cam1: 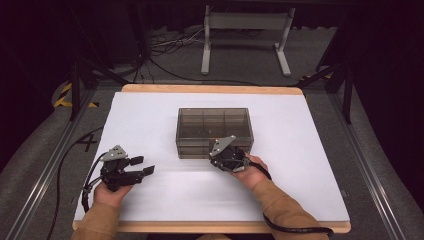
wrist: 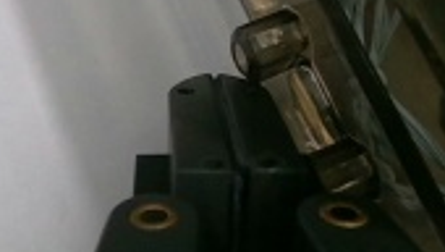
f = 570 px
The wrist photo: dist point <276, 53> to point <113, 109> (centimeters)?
4.0 centimeters.
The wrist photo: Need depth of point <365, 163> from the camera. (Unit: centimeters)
8.2 centimeters.
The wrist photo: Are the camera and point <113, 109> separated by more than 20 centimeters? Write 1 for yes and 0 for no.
0
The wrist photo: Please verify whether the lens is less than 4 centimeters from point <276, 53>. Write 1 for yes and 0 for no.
0
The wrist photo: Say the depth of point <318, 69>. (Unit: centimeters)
8.5 centimeters.
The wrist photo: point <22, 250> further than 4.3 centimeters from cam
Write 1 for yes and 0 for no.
1
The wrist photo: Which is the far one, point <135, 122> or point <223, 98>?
Point <135, 122>.
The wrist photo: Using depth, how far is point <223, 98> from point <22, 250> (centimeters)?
4.8 centimeters.
